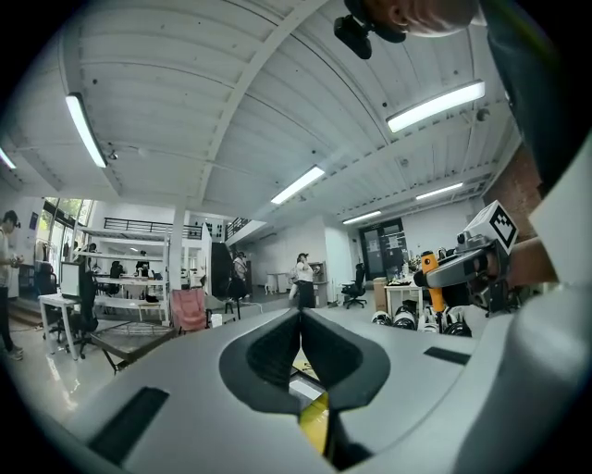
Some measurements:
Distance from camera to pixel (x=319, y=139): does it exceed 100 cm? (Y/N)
Y

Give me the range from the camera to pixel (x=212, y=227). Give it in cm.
Around 767.3 cm

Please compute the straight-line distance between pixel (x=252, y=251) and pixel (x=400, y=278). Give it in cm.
Around 608.2 cm

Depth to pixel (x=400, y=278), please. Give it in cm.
Around 226.0 cm

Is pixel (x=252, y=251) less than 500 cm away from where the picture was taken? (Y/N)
N

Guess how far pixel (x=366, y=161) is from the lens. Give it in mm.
Around 2092 mm

